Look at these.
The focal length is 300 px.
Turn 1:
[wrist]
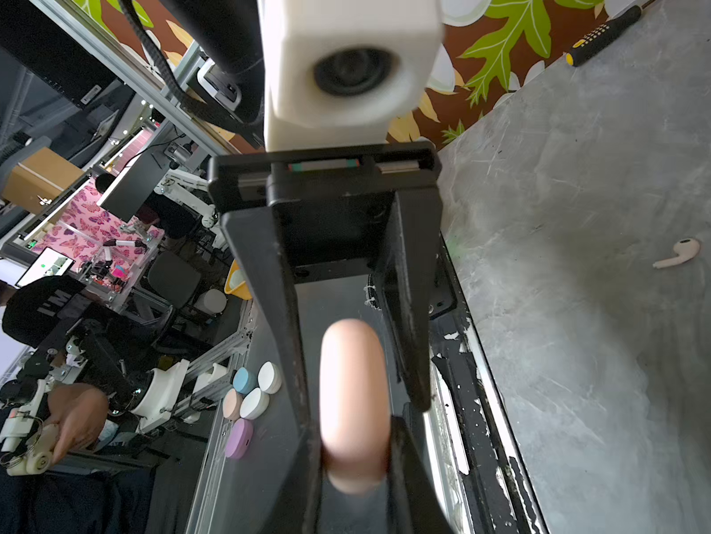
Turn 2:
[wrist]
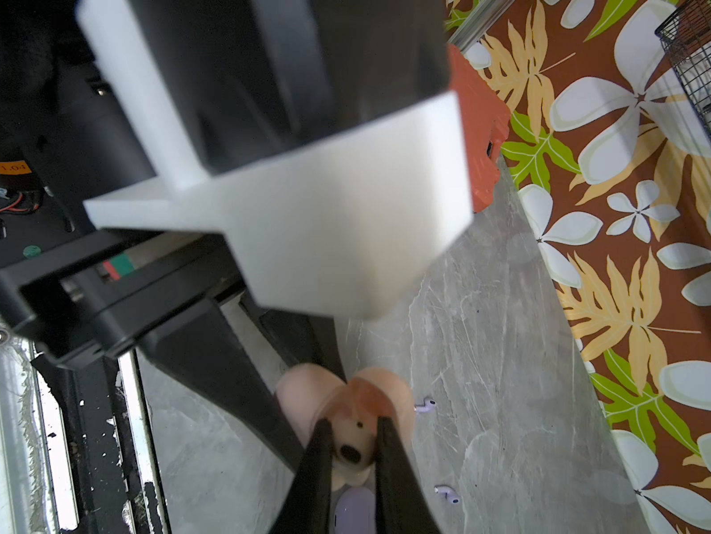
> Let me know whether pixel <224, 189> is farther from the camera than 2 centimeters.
yes
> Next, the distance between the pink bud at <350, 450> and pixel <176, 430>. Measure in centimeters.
23.6 centimeters
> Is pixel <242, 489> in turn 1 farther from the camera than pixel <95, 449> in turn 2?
yes
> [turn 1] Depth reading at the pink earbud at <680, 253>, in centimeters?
27.4 centimeters
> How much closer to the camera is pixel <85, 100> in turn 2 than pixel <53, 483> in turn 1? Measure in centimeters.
58.3 centimeters
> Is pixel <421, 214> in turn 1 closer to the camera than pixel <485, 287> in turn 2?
yes
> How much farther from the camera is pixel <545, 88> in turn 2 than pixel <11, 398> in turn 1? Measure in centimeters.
12.6 centimeters
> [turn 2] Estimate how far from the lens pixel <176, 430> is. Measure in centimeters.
25.4 centimeters
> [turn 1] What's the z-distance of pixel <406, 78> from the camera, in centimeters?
6.7 centimeters
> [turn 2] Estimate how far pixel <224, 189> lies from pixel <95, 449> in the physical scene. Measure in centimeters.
29.8 centimeters
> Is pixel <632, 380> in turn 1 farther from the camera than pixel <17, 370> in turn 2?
yes
